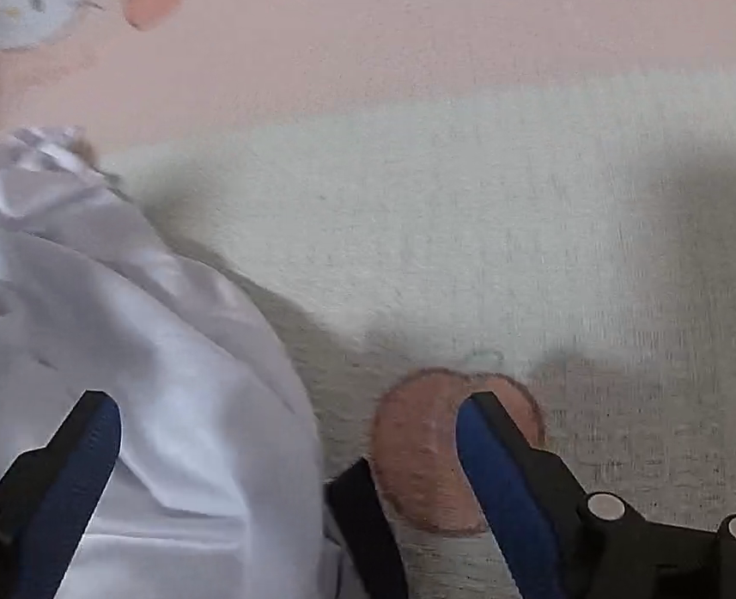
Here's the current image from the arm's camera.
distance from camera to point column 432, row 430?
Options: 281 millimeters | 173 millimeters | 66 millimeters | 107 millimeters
173 millimeters
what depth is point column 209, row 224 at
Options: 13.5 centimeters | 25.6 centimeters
25.6 centimeters
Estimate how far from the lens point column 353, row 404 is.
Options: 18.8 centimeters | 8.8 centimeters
18.8 centimeters
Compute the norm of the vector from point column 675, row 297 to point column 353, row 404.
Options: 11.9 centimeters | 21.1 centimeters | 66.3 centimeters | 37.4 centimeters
11.9 centimeters
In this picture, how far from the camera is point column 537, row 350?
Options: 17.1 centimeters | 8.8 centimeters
17.1 centimeters
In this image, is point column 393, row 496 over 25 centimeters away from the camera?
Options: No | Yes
No
